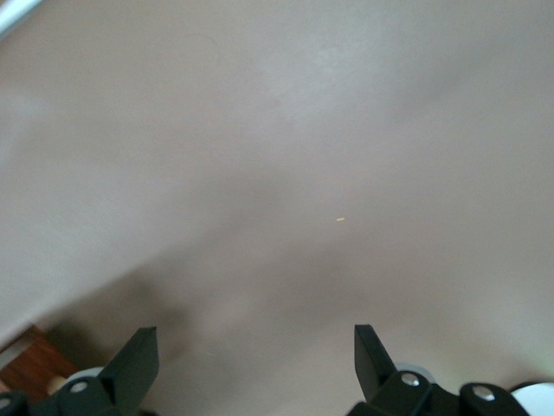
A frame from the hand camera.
Is point (x=363, y=389) nearer the camera than point (x=285, y=181) is? Answer in JSON.
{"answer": true}
Q: distance between point (x=285, y=181) and point (x=363, y=389) in millimeters? Answer in JSON.
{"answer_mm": 387}
Estimate, in the real 3D scene, the distance from point (x=131, y=138) to point (x=381, y=36). In millimeters, please. Answer in JSON.
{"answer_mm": 389}
